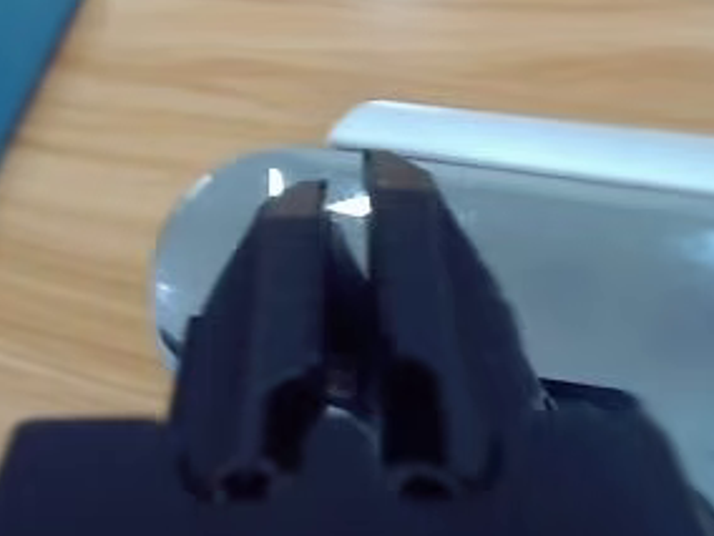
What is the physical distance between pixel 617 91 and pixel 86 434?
34.5 centimetres

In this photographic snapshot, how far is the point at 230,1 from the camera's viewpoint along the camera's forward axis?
1.421 ft

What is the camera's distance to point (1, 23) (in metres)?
0.470

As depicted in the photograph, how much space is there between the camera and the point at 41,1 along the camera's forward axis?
46.8 cm

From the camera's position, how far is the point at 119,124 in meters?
0.421

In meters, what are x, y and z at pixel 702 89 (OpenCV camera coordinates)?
(0.160, -0.083, 0.347)

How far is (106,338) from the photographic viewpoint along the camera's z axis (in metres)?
0.375

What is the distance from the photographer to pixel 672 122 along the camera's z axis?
1.135ft

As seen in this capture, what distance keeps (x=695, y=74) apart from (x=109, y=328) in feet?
1.015

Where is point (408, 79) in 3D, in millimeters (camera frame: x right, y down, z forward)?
(27, -98, 386)

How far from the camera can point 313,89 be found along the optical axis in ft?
1.307

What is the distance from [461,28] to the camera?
0.389 meters

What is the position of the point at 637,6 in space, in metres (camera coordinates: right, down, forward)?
(0.139, -0.130, 0.369)

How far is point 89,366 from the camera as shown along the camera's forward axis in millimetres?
372
